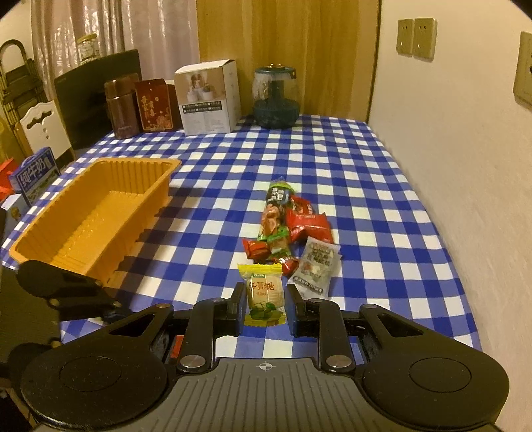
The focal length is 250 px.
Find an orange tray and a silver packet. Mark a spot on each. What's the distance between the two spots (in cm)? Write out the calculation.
Orange tray: at (156, 196), depth ≈ 34.8 cm
Silver packet: at (316, 266), depth ≈ 26.8 cm
Gap in the image plane ≈ 23.7 cm
Depth gap = 34.8 − 26.8 = 8.0 cm
Straight-line distance = √(gap in the image plane² + depth gap²) = √(23.7² + 8.0²) = 25.0 cm
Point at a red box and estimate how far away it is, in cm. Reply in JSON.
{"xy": [155, 105], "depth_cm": 58.4}
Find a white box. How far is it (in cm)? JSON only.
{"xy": [208, 96], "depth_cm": 53.5}
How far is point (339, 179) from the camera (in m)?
0.432
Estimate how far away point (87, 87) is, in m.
0.666
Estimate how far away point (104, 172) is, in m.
0.411
